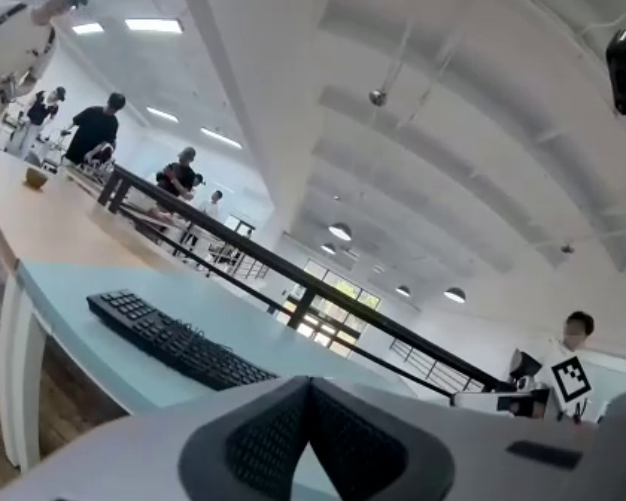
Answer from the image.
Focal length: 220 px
Prompt: Along the viewing direction, how far away is the keyboard @ <176, 340>, in metres?
Response: It's 0.31 metres away.

Prompt: How much distance separates the camera from the spot at <364, 194>, in metres?
Response: I'd say 4.92 metres.

Prompt: Seen from the camera, which is farther off, the spot at <456, 203> or the spot at <470, 260>?
Response: the spot at <470, 260>

Prompt: Distance of the spot at <388, 127> relative to the keyboard @ <176, 340>, in metres?
Response: Around 3.78 metres, point to point.

Prompt: Between the spot at <179, 284> and the spot at <470, 260>, what's the distance, in metres?
Response: Just about 5.80 metres.

Prompt: I want to know how far the spot at <342, 100> is from the spot at <452, 82>. I need it in metres.
Response: Close to 1.68 metres.

